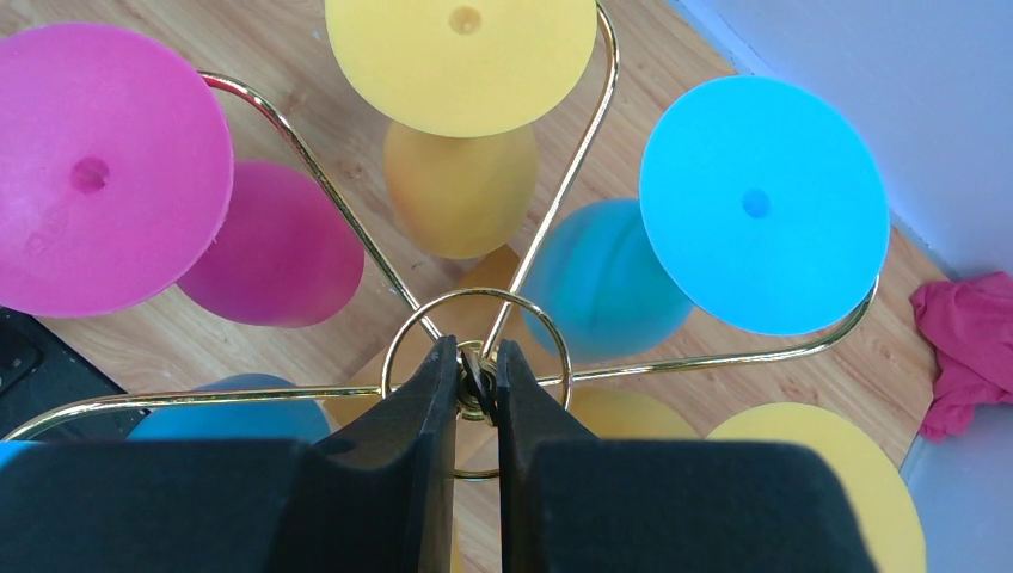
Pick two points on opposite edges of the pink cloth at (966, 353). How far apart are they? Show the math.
True size ≈ 16.6 cm
Opposite edges: (961, 282), (972, 418)
Size in pixels = √((972 - 961)² + (418 - 282)²) = 136 px
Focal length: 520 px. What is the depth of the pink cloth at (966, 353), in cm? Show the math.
Distance from the camera = focal length × true size / size in pixels = 520 × 16.6 / 136 = 63.5 cm
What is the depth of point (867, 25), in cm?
54.1
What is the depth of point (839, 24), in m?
0.558
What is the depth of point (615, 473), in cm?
3.2
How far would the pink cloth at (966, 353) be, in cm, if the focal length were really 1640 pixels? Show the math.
Distance from the camera = focal length × true size / size in pixels = 1640 × 16.6 / 136 = 200.2 cm
